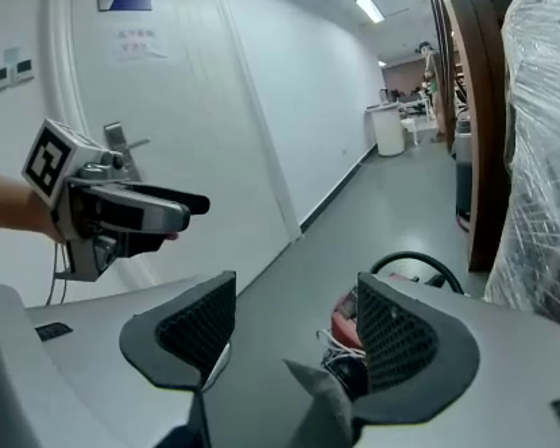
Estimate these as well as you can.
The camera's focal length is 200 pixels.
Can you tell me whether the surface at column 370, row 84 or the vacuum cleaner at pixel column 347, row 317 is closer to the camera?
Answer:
The vacuum cleaner at pixel column 347, row 317.
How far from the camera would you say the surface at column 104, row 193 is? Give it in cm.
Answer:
~14.9 cm.
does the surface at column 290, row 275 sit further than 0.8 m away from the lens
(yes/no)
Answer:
Yes.
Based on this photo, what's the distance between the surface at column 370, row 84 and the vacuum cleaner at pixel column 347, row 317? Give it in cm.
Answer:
~399.5 cm.
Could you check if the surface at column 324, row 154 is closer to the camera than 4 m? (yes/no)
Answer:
Yes.
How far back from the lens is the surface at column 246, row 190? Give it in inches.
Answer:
~48.5 in.
